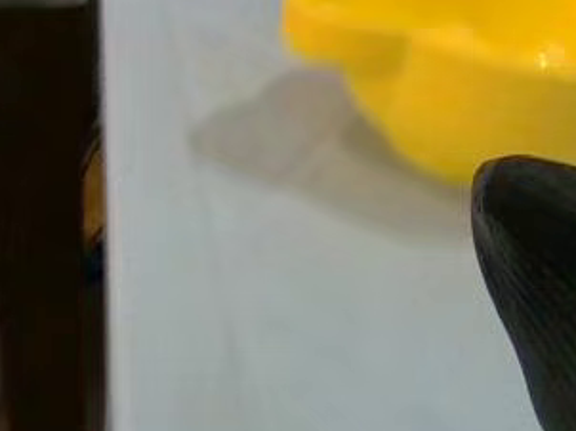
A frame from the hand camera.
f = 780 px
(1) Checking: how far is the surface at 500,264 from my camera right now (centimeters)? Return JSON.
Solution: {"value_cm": 10.0}
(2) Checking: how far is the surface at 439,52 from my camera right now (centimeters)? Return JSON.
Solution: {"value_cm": 22.0}
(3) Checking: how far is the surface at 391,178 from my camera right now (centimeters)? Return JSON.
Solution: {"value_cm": 27.5}
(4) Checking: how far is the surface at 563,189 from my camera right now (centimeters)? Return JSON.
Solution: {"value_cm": 9.2}
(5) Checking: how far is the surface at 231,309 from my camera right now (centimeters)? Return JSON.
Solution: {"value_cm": 21.6}
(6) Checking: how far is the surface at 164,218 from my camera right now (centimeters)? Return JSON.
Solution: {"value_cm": 24.1}
